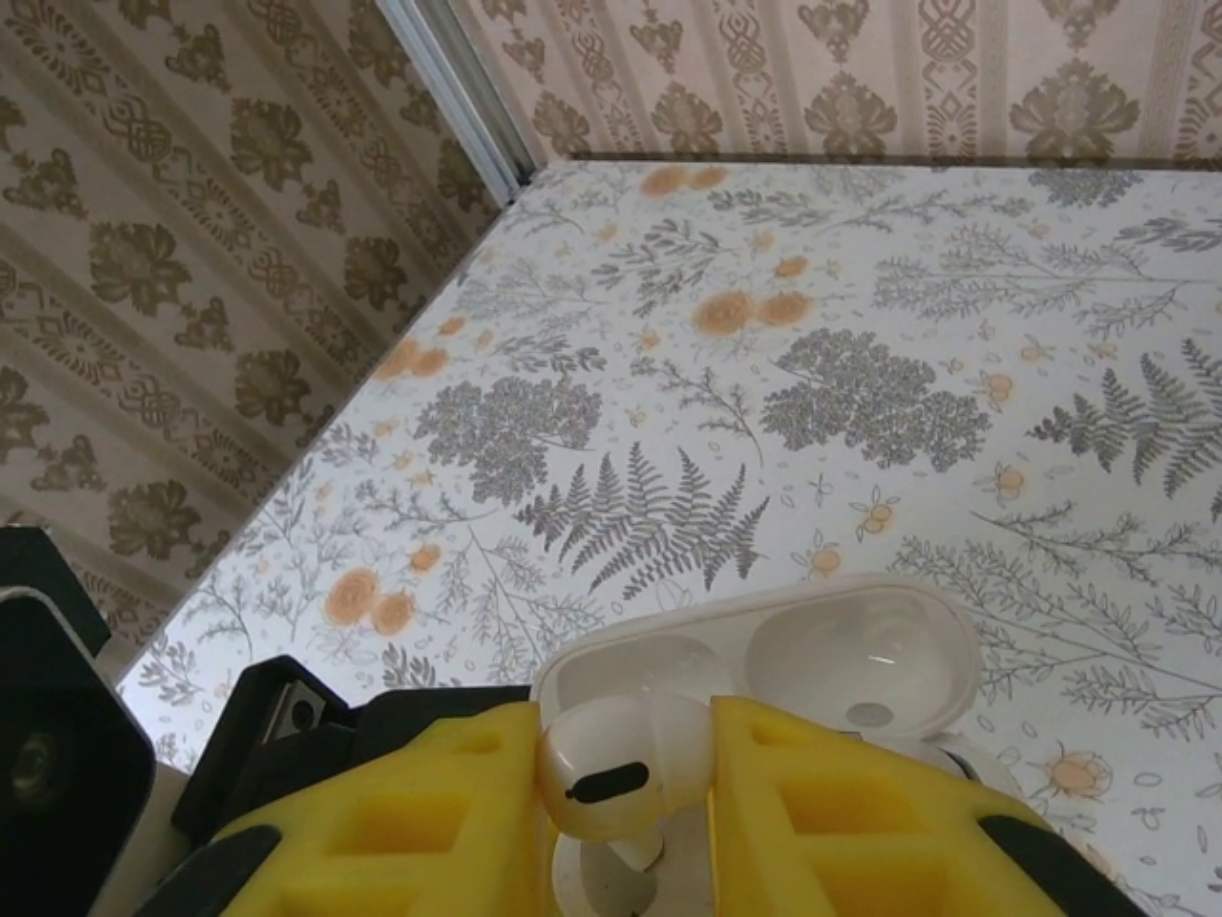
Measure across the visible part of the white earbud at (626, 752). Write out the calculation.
Actual size ≈ 1.6 cm
Edges: (612, 840), (637, 691)
Size in the image = √((637 − 612)² + (840 − 691)²) = 151 px
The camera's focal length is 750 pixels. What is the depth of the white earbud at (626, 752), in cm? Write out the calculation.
Depth = focal length × actual size ÷ size in the image = 750 × 1.6 ÷ 151 = 7.9 cm
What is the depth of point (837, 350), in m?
0.444
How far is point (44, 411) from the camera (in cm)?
51.9
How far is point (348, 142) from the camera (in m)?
0.641
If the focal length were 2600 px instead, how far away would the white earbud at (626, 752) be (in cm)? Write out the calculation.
Depth = focal length × actual size ÷ size in the image = 2600 × 1.6 ÷ 151 = 27.5 cm
